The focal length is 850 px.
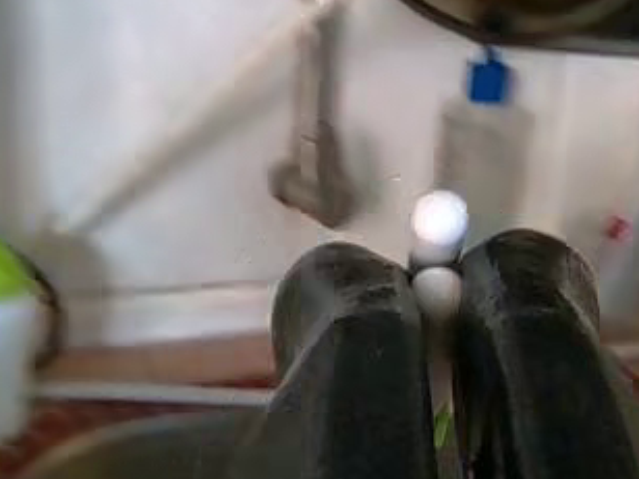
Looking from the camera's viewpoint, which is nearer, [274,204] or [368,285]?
[368,285]

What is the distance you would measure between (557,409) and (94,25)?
49.0cm

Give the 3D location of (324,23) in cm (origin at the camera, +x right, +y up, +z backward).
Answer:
(0.4, 13.9, -54.3)

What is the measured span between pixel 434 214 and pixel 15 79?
1.476ft

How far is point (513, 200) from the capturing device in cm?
61.4

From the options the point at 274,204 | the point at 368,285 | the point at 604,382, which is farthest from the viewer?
the point at 274,204

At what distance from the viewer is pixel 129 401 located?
0.508 m

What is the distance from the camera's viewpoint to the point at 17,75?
501 millimetres

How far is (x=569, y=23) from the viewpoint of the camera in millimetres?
578

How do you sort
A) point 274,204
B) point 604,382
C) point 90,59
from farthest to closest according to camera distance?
point 274,204 → point 90,59 → point 604,382

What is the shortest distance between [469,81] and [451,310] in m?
0.511

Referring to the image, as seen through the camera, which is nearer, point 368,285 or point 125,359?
point 368,285

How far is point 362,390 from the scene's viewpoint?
0.070 meters

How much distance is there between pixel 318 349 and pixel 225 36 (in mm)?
484

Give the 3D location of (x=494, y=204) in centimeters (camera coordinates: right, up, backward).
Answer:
(12.7, 2.5, -60.0)

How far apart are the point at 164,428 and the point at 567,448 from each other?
1.523ft

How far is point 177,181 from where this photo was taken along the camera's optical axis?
55.7cm

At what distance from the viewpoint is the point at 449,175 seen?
595 mm

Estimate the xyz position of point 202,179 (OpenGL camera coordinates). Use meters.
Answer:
(-0.078, 0.040, -0.563)

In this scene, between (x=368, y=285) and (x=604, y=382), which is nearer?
(x=604, y=382)

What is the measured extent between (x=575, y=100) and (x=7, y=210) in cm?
43.5

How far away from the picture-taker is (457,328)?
0.098 meters

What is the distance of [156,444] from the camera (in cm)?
49.9
